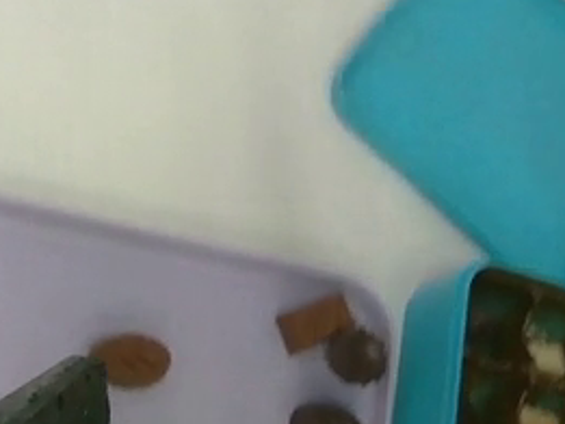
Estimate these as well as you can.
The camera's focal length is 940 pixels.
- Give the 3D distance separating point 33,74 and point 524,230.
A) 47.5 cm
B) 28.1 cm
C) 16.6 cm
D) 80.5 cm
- B
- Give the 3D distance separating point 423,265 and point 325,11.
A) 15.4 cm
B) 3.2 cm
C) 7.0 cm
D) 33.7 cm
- A
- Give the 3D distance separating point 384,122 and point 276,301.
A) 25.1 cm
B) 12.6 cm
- B
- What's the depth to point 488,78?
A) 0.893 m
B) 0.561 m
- B
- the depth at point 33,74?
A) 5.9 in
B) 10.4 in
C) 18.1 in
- C
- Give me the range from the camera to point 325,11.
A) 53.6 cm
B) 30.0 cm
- A
